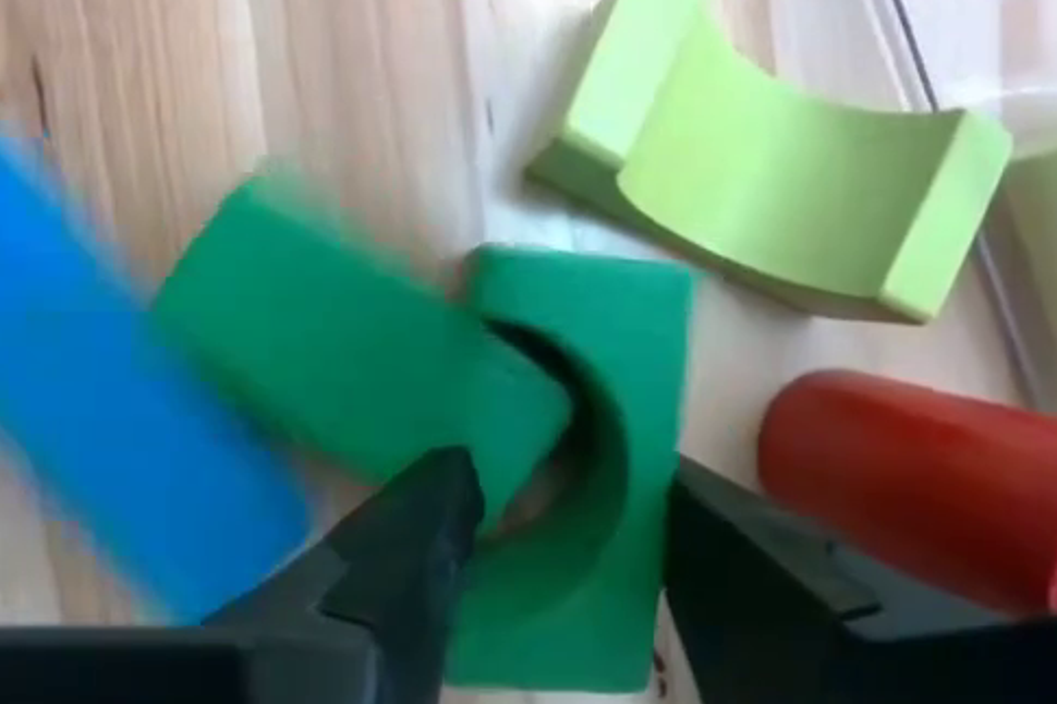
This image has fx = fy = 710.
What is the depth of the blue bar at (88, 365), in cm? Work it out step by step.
True span ~ 2.5 cm
Endpoints: (5, 437), (146, 316)
Apparent span = sqrt((146 - 5)**2 + (437 - 316)**2) = 186 px
Depth = focal length * true span / apparent span = 710 * 2.5 / 186 = 9.5 cm
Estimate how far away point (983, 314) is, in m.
0.128
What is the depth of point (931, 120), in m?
0.098
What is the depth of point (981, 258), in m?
0.127
